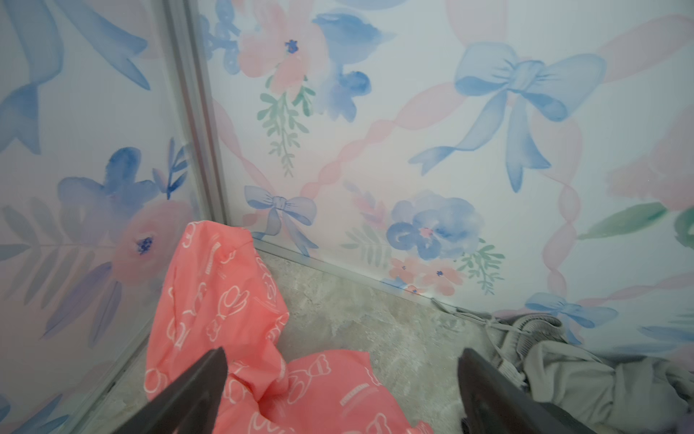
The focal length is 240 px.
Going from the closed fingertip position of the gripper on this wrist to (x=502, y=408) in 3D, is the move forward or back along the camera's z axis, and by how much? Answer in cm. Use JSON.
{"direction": "back", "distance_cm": 2.5}

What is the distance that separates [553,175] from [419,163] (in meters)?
0.172

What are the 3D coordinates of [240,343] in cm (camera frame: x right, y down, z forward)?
(-13.0, 14.6, 31.3)

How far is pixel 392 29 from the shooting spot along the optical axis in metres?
0.267

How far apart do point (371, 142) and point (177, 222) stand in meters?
0.344

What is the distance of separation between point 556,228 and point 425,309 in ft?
0.802

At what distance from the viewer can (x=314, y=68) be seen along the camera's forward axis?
307 millimetres

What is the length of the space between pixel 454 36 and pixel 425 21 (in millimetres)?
35

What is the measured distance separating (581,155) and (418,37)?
0.243 m

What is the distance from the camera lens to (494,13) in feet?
0.796

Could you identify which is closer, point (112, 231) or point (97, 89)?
point (97, 89)

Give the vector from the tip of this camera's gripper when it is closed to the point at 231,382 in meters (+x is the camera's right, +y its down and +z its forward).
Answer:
(-0.119, 0.113, 0.171)

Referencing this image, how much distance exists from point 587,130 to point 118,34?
52.4cm

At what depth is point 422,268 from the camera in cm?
47.1

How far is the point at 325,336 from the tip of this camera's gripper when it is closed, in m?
0.334

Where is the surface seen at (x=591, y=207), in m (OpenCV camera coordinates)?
(0.344, -0.019, 0.333)

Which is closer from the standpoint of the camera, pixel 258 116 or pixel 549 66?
pixel 549 66

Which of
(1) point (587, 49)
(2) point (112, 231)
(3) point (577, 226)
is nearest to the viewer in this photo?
(1) point (587, 49)

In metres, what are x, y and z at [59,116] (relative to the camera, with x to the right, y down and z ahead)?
(-0.258, -0.091, 0.222)

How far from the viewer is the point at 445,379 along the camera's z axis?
39.2 cm

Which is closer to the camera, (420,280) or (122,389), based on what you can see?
(122,389)

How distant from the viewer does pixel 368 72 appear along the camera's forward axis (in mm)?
297

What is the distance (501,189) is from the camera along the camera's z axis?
34.6 centimetres

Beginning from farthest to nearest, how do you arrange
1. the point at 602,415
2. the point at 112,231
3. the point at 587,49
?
1. the point at 602,415
2. the point at 112,231
3. the point at 587,49

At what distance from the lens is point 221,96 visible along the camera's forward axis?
0.355 meters

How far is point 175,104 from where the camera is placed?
33.7 cm

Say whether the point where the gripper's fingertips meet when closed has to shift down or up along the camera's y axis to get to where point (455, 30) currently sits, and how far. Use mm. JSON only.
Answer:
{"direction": "up", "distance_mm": 240}
